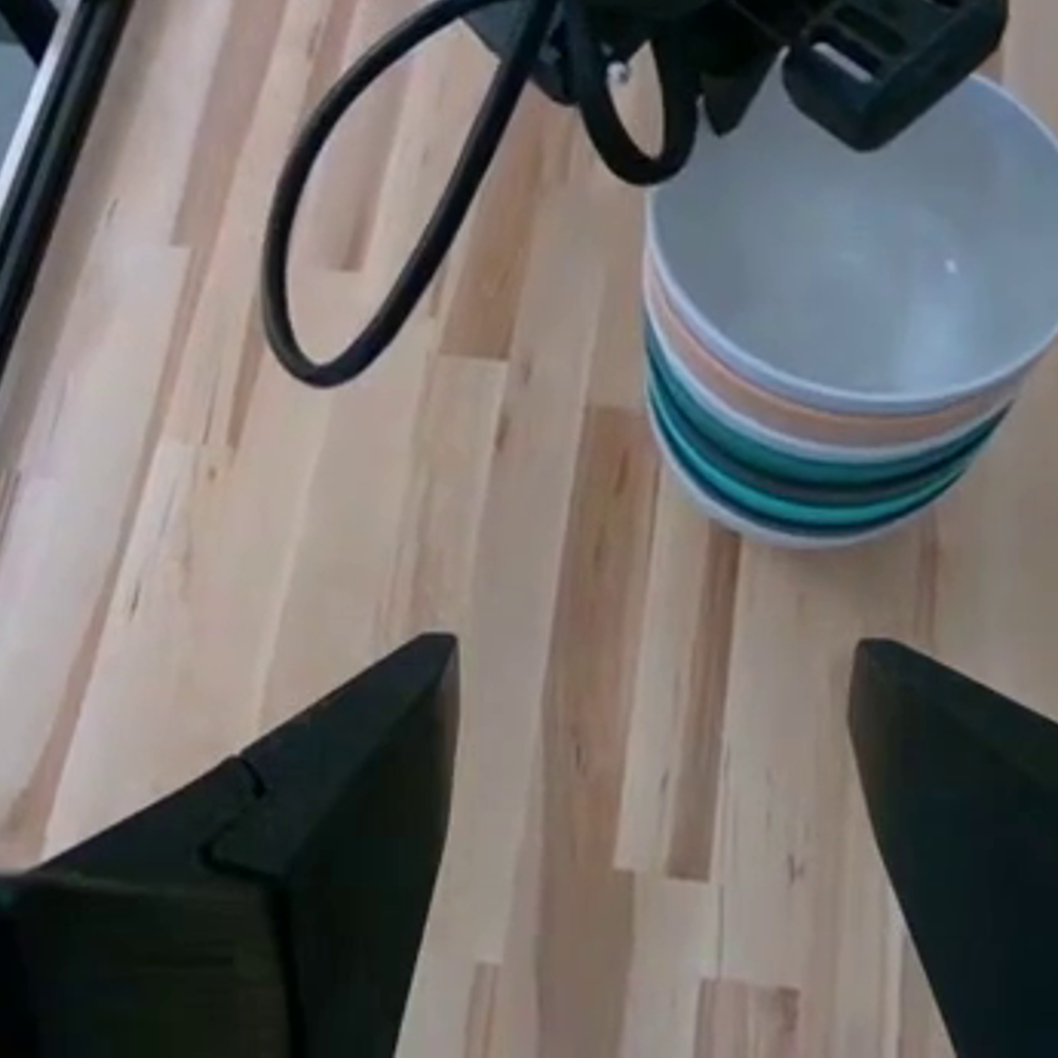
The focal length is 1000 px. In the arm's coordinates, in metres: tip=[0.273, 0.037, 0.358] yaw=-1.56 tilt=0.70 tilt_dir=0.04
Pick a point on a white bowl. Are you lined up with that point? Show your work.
White bowl: at (872, 274)
Going straight down, the gripper lands at: (633, 833)
Gap right in the image ≈ 0.093 m
Gap up in the image ≈ 0.195 m
Image right, in the arm's axes = (cos(yaw), sin(yaw)) = (cos(-1.56), sin(-1.56)) = (0.011, -1.000)
Image up, in the arm's axes = (-sin(yaw), cos(yaw)) = (1.000, 0.011)
Move = gap right × image right + gap up × image up = 0.093 × (0.011, -1.000) + 0.195 × (1.000, 0.011) = (0.196, -0.091) m
Goal = tip + move = (0.273, 0.037) + (0.196, -0.091) = (0.469, -0.054) m
Distance to move = √(0.196² + (-0.091)²) = 0.216 m
Lined up (within 0.02 m)? 0.216 ≥ 0.02, so no
